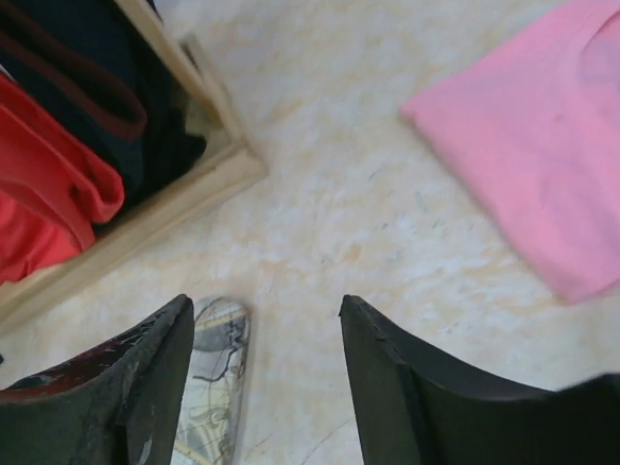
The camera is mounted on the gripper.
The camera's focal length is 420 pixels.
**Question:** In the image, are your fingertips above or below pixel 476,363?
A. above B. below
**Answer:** A

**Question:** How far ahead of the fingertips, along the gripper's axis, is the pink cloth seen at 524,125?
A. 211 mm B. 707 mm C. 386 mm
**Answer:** A

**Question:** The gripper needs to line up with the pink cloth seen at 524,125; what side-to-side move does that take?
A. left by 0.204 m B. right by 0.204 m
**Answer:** B

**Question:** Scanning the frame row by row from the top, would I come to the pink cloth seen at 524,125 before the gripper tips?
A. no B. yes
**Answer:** B

